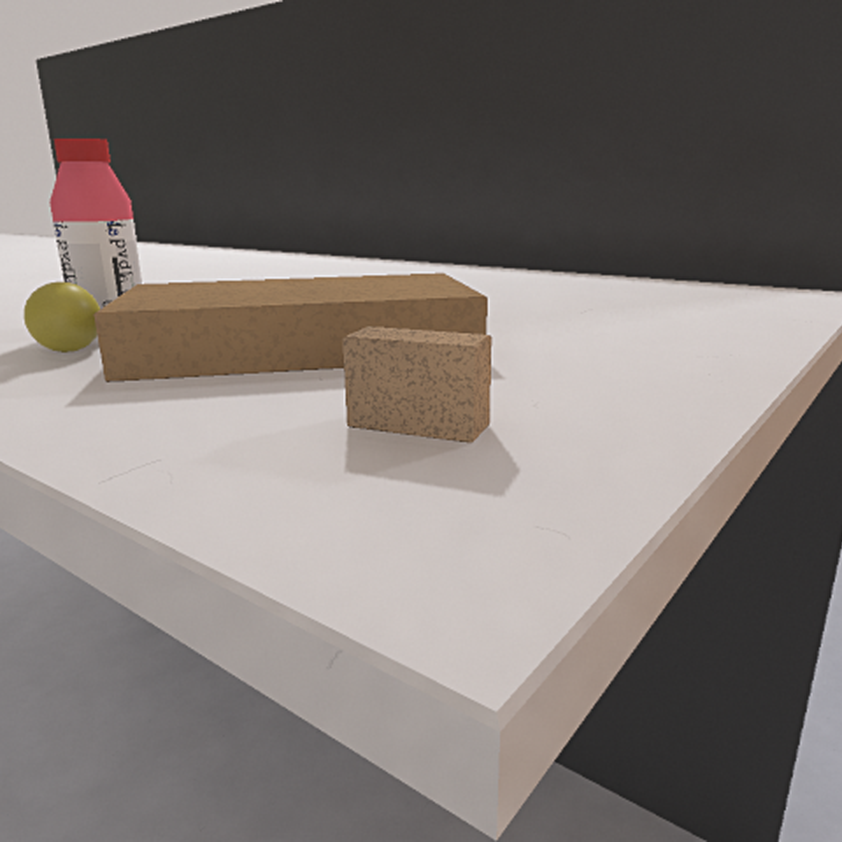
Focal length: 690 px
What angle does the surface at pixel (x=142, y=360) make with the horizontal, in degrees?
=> 90 degrees.
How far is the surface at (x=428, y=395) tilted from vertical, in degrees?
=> 0 degrees.
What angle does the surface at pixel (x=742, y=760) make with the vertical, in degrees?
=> 0 degrees.
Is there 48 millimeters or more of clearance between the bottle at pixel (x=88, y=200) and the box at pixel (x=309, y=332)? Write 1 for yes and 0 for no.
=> 0
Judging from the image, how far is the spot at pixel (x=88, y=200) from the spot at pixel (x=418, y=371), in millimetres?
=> 285 millimeters.
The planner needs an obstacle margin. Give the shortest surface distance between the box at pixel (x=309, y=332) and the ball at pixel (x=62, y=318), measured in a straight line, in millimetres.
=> 17 millimeters.
